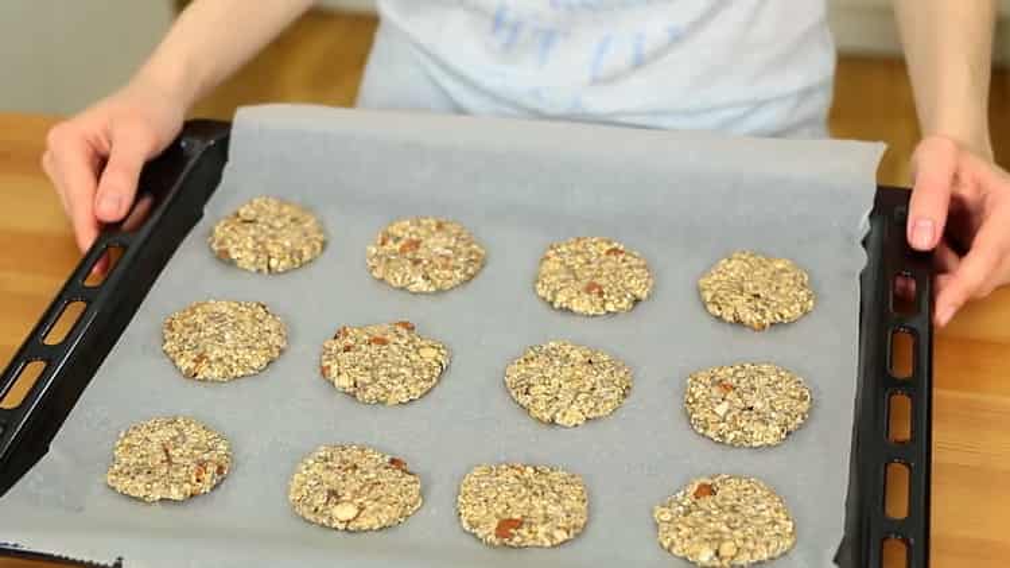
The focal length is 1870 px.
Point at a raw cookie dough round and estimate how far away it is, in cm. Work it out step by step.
Position in the image: (353, 489)
Edge pixels: (290, 485), (420, 493)
Size in pixels = √((420 - 290)² + (493 - 485)²) = 130 px
Real size ≈ 6.5 cm
Depth = focal length · real size / size in pixels = 1870 · 6.5 / 130 = 93.5 cm
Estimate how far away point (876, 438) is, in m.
0.919
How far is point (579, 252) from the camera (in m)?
1.069
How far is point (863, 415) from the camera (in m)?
0.934
